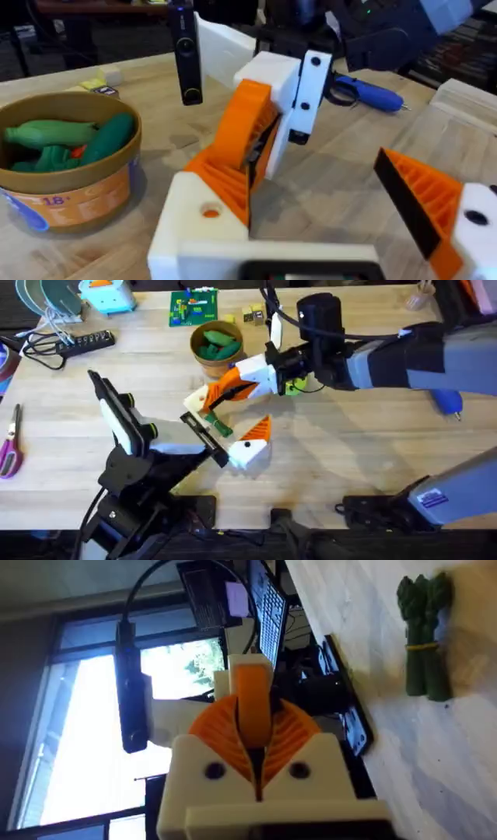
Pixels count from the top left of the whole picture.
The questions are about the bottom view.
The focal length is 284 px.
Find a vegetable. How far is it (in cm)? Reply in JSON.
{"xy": [423, 638], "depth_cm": 22.7}
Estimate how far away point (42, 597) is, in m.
2.647
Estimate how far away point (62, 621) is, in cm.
290.0
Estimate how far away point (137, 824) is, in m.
2.262
